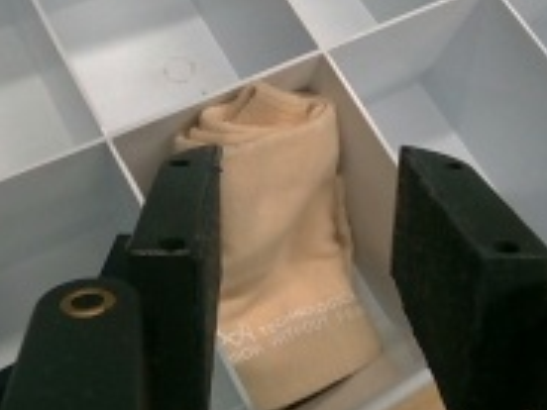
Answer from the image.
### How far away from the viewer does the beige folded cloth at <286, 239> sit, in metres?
Around 0.166 m

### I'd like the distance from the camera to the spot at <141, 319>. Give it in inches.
Around 2.7 in

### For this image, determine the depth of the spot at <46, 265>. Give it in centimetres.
Around 18.8 cm

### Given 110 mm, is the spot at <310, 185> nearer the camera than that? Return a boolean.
False

